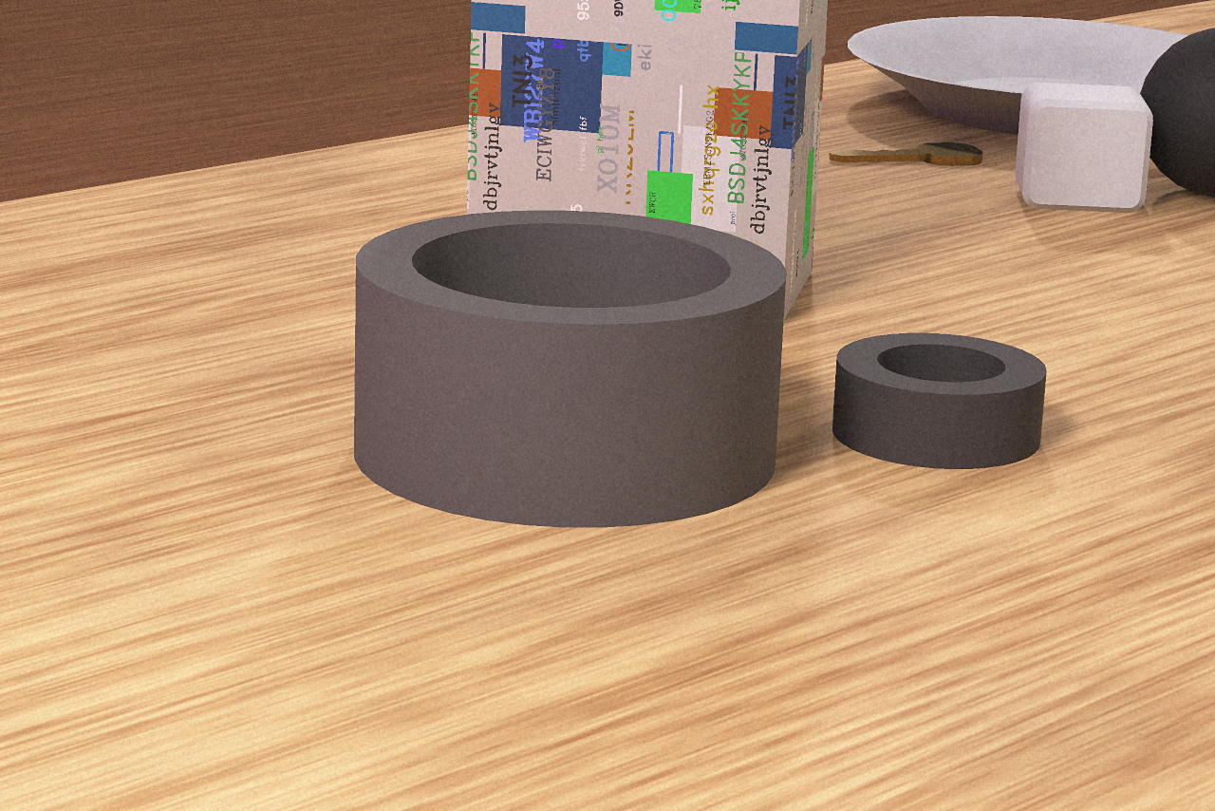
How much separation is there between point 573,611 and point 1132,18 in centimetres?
77.0

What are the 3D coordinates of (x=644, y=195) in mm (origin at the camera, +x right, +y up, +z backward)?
(10, 59, -823)

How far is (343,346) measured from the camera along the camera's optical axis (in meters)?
0.793

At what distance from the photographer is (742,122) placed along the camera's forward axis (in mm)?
811

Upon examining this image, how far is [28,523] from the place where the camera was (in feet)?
2.148

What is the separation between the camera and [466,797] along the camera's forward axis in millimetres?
530

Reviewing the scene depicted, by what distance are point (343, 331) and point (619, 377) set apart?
0.168 metres

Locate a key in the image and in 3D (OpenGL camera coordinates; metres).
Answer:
(923, 153), at (0.110, 0.088, -1.028)

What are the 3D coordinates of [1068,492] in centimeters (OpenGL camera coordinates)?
(11.0, -2.1, -70.1)

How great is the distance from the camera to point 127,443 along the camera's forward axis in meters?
0.710

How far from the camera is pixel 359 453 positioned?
0.698m

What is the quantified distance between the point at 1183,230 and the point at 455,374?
0.366 metres

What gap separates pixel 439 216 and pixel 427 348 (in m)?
0.271

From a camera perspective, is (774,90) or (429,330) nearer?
(429,330)

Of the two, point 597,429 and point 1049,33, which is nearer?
point 597,429

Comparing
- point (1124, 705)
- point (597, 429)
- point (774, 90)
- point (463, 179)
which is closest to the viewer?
point (1124, 705)

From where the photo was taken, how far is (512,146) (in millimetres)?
827

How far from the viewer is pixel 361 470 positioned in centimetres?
69.6
